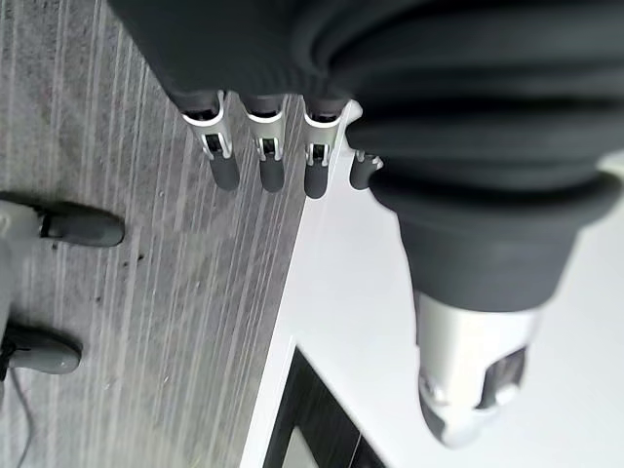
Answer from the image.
1. Order the point at (x=14, y=51) and the point at (x=506, y=66) by distance to the camera: which is closest? Tell me briefly.
Closer: the point at (x=506, y=66)
2. How far from the camera would you say the point at (x=308, y=84) is? Tell me briefly.
I'd say 7.1 cm.
3. What's the camera's distance to the point at (x=388, y=254)? Tell me briefly.
46.8 cm.
4. Depth estimate for the point at (x=263, y=113), please. Tell me briefly.
About 13.2 cm from the camera.
5. How far back from the lens is the point at (x=139, y=263)? Tell me briefly.
About 59.6 cm.
6. At what distance from the camera does the point at (x=170, y=233) appear? Tell me briefly.
It's 60.5 cm away.
